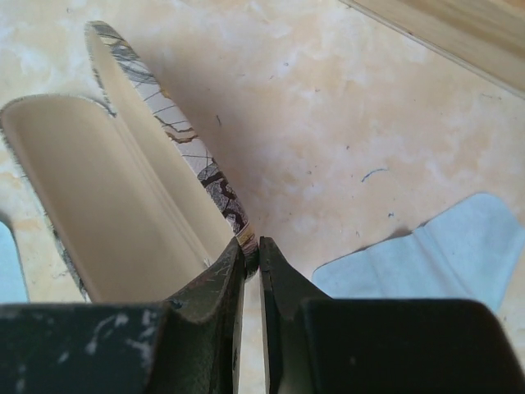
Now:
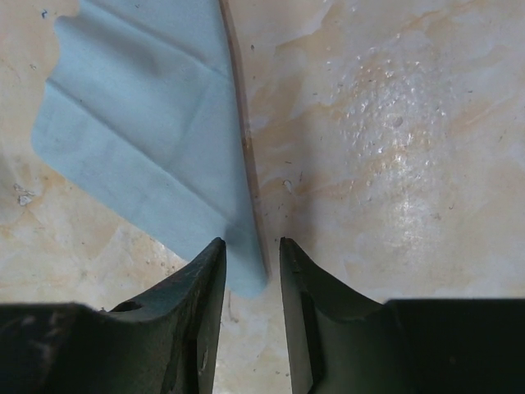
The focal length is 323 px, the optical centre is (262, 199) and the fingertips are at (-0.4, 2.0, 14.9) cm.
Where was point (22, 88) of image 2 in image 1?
[338, 238]
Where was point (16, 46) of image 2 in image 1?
[356, 216]
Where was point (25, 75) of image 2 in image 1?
[346, 234]
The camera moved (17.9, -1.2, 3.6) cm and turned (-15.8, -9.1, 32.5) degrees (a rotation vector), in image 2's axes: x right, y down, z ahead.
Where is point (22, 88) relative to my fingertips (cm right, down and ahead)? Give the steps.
Same point in image 1: (338, 238)
Lens distortion: small
Corrected for the turn = (338, 238) rotated by (15.8, 9.1, -32.5) degrees = (379, 87)
Parallax in x = 379 - 22 = 357 px
Pixels from centre = 379 - 262 = 117 px
Depth = (focal length · move right - pixels from centre · move ahead) / parallax = (323 · 17.9 - 117 · 3.6) / 357 = (5781.7 - 421.2) / 357 = 5360.5 / 357 = 15.0 cm
Right of the camera ≈ -11.3 cm
Down from the camera ≈ -5.3 cm
Offset = (right, down, depth) - fingertips = (-11.3, -5.3, 15.0) - (-0.4, 2.0, 14.9) = (-10.9, -7.3, 0.1) cm
Would closing now pinch that exact spot? no
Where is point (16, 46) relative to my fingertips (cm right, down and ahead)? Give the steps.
Same point in image 1: (356, 216)
Lens distortion: small
Corrected for the turn = (356, 216) rotated by (15.8, 9.1, -32.5) degrees = (386, 53)
Parallax in x = 386 - 16 = 370 px
Pixels from centre = 386 - 262 = 124 px
Depth = (focal length · move right - pixels from centre · move ahead) / parallax = (323 · 17.9 - 124 · 3.6) / 370 = (5781.7 - 446.4) / 370 = 5335.3 / 370 = 14.4 cm
Right of the camera ≈ -11.1 cm
Down from the camera ≈ -6.9 cm
Offset = (right, down, depth) - fingertips = (-11.1, -6.9, 14.4) - (-0.4, 2.0, 14.9) = (-10.7, -8.9, -0.5) cm
Would closing now pinch that exact spot? no
